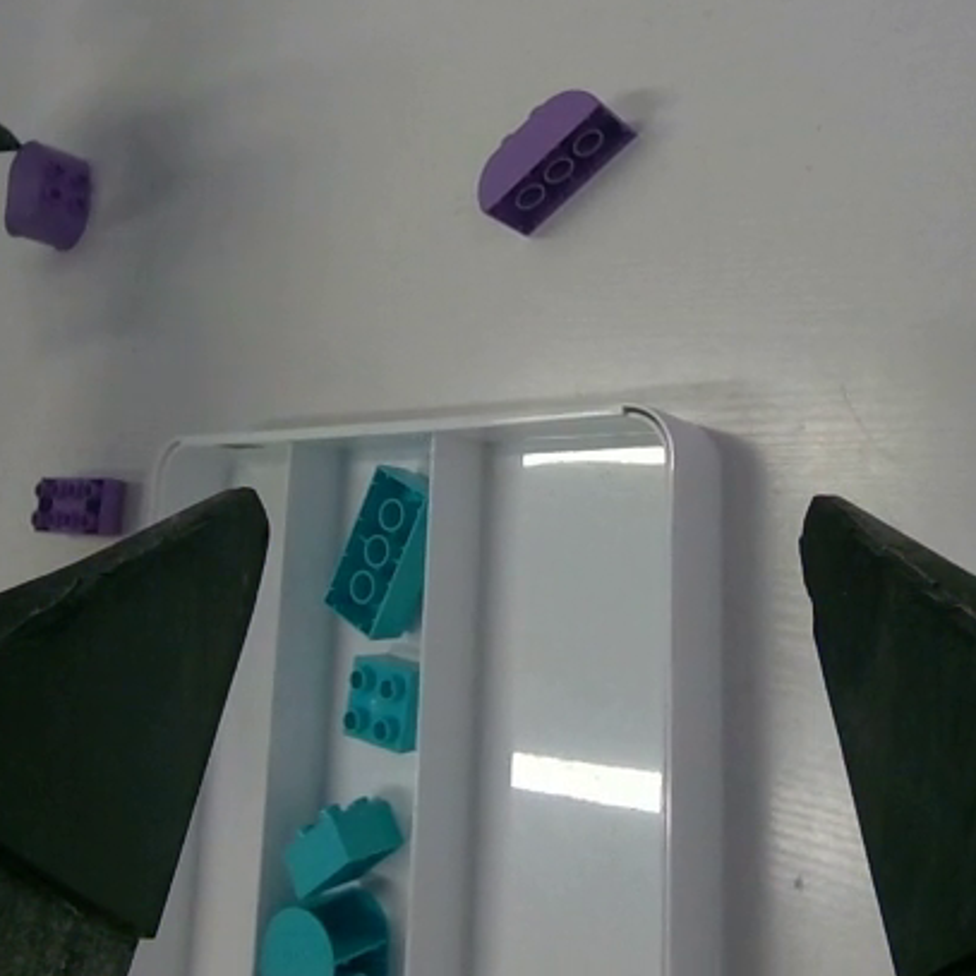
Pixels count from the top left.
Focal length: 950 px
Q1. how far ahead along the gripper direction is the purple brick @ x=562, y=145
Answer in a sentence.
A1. The purple brick @ x=562, y=145 is 23 cm ahead.

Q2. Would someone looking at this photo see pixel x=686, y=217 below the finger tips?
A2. No.

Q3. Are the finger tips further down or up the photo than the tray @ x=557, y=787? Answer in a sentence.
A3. The finger tips are further up in the photo.

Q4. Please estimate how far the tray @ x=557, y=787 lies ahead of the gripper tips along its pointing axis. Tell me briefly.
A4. 3 cm in the pointing direction.

